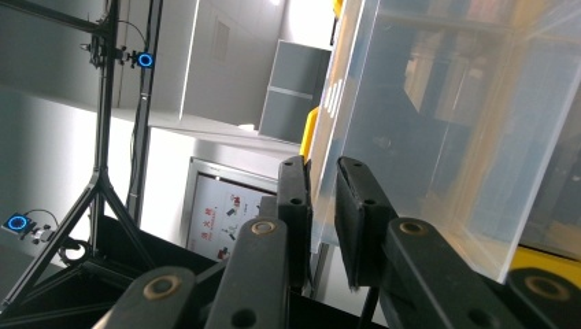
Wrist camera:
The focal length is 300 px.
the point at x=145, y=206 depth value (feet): 5.5
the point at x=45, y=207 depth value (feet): 5.7
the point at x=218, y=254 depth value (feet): 5.1
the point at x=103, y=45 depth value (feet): 4.1
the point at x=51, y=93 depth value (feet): 5.8
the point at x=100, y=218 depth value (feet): 4.6
